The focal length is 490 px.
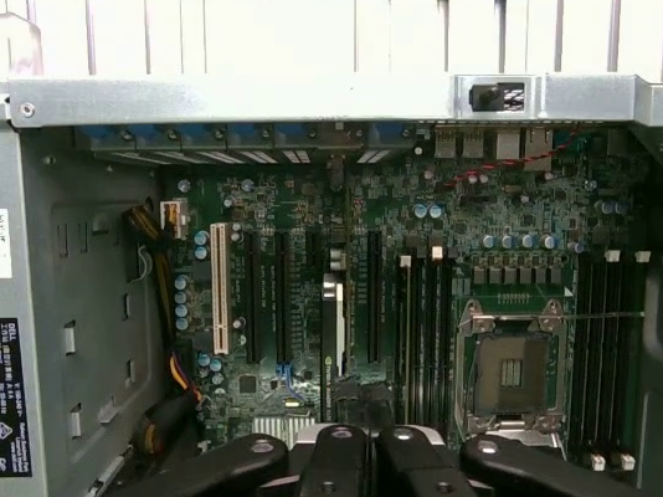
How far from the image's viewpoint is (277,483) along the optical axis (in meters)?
0.095

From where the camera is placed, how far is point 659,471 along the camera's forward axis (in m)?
0.321

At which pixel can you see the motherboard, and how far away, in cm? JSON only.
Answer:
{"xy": [432, 257], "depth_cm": 31.0}

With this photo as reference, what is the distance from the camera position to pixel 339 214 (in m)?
0.325

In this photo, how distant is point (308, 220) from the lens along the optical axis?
0.326m

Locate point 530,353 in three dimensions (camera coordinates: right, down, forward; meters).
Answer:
(0.137, 0.072, 0.334)

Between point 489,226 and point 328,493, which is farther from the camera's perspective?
point 489,226

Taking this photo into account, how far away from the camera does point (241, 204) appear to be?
0.325 m

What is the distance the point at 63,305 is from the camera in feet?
0.680

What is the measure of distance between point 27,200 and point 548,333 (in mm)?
312

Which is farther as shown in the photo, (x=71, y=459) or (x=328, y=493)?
(x=71, y=459)

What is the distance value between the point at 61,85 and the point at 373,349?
24.0 cm

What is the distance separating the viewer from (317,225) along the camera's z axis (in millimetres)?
326

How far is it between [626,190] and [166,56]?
0.323 meters

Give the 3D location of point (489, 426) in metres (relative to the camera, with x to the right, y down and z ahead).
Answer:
(0.110, 0.124, 0.337)

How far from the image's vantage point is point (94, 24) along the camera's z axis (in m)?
0.328

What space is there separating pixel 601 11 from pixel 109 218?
0.344m

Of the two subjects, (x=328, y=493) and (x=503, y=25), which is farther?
(x=503, y=25)

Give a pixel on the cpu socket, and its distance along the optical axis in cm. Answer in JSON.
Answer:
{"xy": [512, 369], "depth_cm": 33.7}
